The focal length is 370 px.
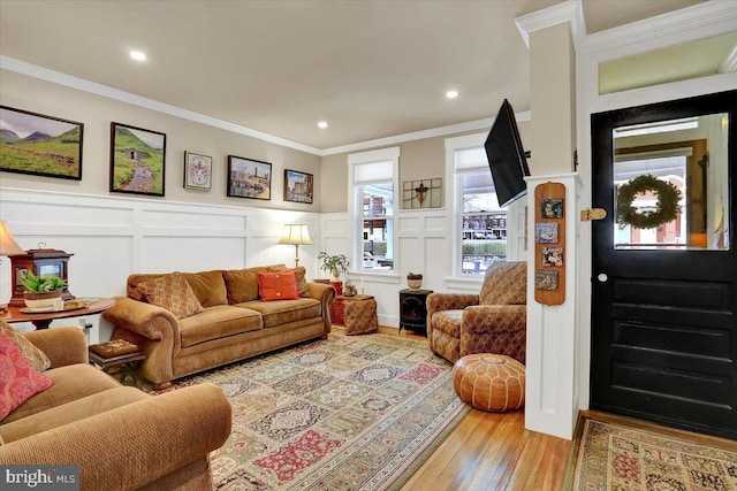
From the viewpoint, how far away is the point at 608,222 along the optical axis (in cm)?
259

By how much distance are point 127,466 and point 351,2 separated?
250 cm

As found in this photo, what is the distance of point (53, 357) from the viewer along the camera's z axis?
214 cm

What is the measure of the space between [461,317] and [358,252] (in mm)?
2427

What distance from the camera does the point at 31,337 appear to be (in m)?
2.09

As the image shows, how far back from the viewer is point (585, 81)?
264cm

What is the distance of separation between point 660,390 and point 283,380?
2.74 metres

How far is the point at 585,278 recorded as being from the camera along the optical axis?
8.57 feet

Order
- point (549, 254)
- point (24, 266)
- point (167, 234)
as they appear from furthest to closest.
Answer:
point (167, 234)
point (24, 266)
point (549, 254)

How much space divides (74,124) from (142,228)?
107 centimetres

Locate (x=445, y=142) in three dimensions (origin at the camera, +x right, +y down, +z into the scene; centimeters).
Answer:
(97, -132, 471)

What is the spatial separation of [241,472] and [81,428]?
1.09 m

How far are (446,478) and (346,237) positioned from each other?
4.09 m

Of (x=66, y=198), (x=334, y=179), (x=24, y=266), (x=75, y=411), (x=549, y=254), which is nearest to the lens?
(x=75, y=411)

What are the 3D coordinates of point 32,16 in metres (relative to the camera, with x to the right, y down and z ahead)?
(-2.17, -1.48, 2.40)

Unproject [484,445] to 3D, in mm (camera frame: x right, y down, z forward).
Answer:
(672, 1163, 2150)

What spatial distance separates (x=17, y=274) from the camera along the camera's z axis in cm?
268

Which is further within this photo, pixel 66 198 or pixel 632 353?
pixel 66 198

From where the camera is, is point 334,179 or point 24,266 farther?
point 334,179

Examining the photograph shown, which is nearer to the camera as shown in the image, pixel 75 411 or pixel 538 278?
pixel 75 411

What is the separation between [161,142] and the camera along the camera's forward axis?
3926mm

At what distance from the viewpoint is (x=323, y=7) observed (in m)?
2.30

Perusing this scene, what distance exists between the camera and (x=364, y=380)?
10.4ft
